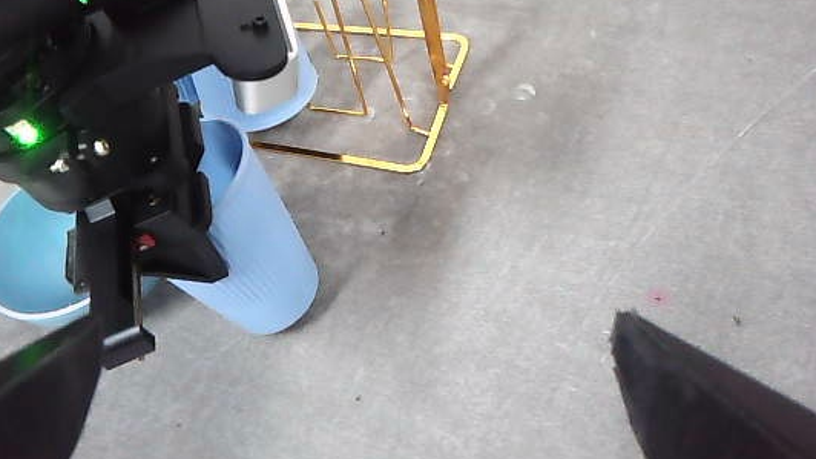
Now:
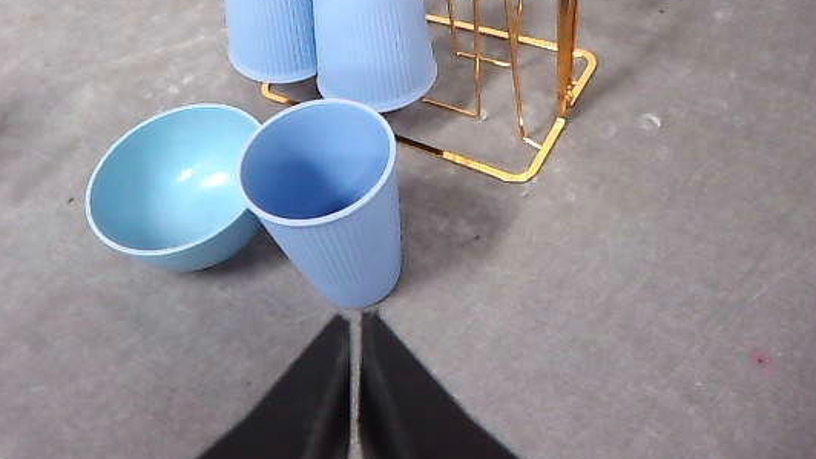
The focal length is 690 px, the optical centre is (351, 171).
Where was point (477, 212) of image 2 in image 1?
[379, 208]
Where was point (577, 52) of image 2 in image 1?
[446, 37]
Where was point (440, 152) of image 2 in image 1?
[335, 156]
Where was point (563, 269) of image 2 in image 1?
[467, 247]
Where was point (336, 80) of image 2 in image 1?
[215, 102]
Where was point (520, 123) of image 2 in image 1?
[405, 114]
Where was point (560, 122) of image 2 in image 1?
[443, 106]
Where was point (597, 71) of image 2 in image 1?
[470, 52]
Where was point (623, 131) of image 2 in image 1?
[502, 105]
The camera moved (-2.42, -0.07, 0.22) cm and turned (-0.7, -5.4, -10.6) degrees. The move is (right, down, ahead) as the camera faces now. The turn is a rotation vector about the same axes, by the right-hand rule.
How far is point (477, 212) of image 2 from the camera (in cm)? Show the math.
Same point in image 1: (379, 208)
Lens distortion: small
Without the rotation = (379, 208) rotated by (0.7, 5.4, 10.6) degrees = (438, 210)
Disparity in x = 438 − 477 = -39 px
Pixels from centre = 438 − 351 = 87 px
Depth = (focal length × move right − pixels from centre × move ahead) / disparity = (690 × (-2.42) − 87 × 0.22) / (-39) = (-1669.8 − 19.14) / (-39) = -1688.94 / (-39) = 43.3 cm
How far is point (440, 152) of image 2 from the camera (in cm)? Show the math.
Same point in image 1: (335, 156)
Lens distortion: small
Without the rotation = (335, 156) rotated by (0.7, 5.4, 10.6) degrees = (404, 151)
Disparity in x = 404 − 440 = -36 px
Pixels from centre = 404 − 351 = 53 px
Depth = (focal length × move right − pixels from centre × move ahead) / disparity = (690 × (-2.42) − 53 × 0.22) / (-36) = (-1669.8 − 11.66) / (-36) = -1681.46 / (-36) = 46.7 cm
